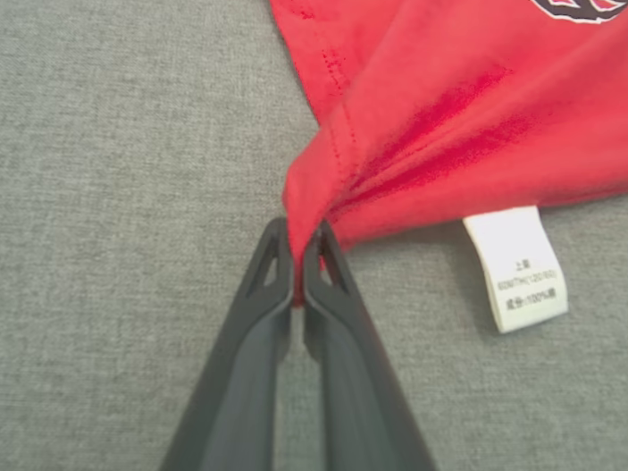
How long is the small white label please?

approximately 3.5 centimeters

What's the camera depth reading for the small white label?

approximately 12.7 centimeters

